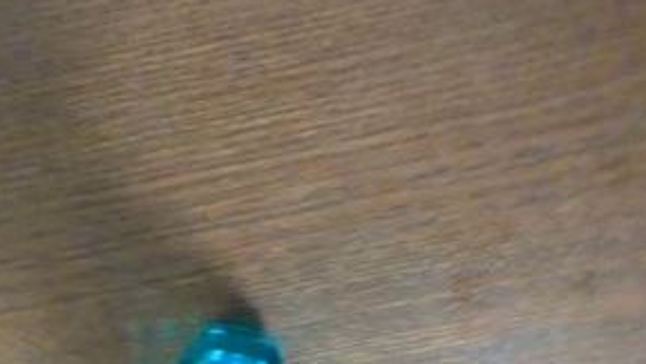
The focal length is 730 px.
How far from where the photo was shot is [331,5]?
0.770 ft

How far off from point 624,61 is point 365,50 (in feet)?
0.254

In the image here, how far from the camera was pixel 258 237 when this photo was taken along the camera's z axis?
0.740 ft

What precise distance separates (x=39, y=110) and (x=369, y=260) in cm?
11.4

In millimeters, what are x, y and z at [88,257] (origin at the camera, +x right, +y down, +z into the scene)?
(-74, 24, 219)

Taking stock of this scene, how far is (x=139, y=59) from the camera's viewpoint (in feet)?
0.744

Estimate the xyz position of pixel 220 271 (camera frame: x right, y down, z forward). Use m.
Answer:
(-0.032, 0.028, 0.223)

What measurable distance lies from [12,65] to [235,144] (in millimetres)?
76

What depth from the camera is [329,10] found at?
234mm

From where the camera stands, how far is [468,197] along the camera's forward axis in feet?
0.766

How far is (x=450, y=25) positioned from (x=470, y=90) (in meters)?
0.021

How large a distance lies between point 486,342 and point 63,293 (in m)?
0.131

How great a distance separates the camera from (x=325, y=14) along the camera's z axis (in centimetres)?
23.4

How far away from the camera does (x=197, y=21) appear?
0.754 ft

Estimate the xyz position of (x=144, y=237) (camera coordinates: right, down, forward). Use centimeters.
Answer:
(-5.6, 1.7, 22.2)

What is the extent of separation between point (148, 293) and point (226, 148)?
2.04 inches

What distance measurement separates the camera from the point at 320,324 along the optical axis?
225 millimetres

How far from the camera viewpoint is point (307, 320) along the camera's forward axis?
0.738ft

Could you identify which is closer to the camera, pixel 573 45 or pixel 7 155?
pixel 7 155
